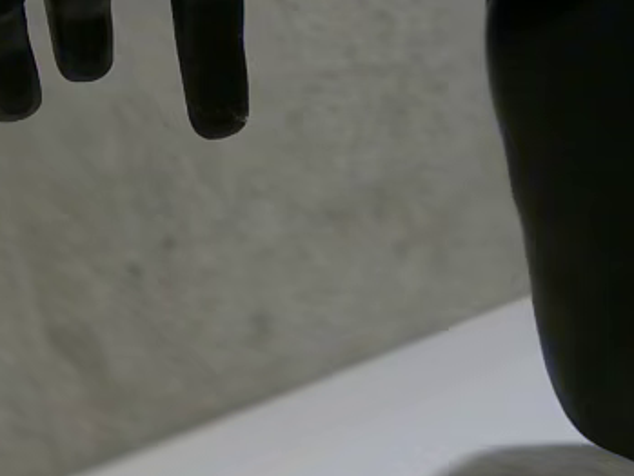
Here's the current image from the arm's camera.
depth at the spot at pixel <6, 286> - 53 centimetres
farther one between the spot at pixel <380, 249> and the spot at pixel <118, 128> - The spot at pixel <380, 249>
the spot at pixel <315, 295> distance to camera - 72 centimetres
